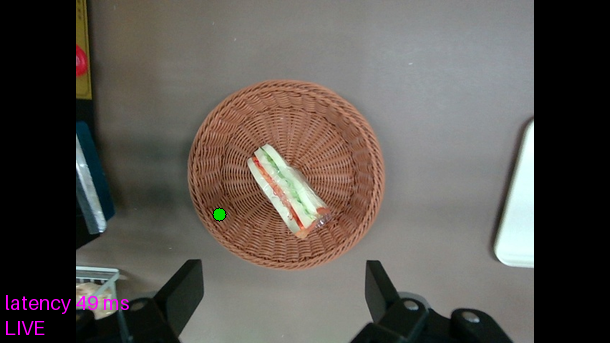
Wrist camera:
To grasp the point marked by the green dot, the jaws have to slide left.
